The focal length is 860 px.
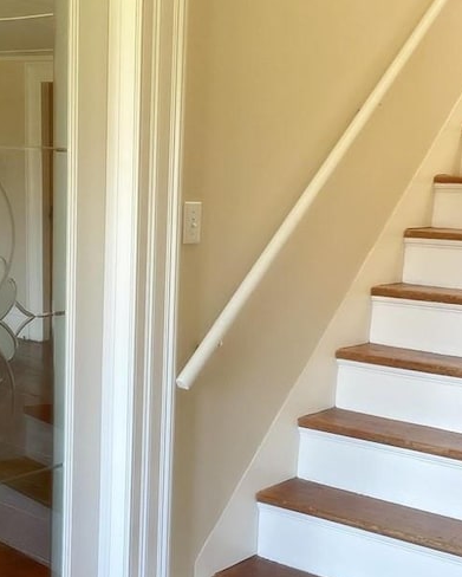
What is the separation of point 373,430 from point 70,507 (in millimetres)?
953

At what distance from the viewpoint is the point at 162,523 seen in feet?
7.13

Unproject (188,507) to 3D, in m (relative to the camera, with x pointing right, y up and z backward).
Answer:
(-0.12, -0.60, -2.32)

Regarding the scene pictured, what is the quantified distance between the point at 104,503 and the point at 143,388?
321mm

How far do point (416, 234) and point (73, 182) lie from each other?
1.49 meters

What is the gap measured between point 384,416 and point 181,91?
4.10ft

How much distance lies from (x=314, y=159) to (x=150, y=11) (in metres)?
0.78

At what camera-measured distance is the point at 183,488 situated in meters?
2.29

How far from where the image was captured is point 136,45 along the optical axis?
196 centimetres

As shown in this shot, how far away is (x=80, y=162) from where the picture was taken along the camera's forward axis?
198cm

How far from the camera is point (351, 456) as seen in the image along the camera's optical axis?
2.56m

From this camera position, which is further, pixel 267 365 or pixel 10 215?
pixel 267 365

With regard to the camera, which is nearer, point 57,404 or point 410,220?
point 57,404

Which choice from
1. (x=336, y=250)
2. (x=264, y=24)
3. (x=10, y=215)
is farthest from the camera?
(x=336, y=250)

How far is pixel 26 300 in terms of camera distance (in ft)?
6.41

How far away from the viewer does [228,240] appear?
2.31m

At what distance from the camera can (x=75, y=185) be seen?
6.47ft

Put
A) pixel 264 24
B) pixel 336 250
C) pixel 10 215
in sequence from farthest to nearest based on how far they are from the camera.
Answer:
pixel 336 250 → pixel 264 24 → pixel 10 215

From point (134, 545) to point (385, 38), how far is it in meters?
1.75

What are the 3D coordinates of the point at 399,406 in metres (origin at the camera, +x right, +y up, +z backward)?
(0.53, -0.37, -2.69)

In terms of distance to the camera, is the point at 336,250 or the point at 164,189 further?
the point at 336,250

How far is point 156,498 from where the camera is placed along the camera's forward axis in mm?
2150

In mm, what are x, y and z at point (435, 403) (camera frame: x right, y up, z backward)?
(623, -352, -2616)
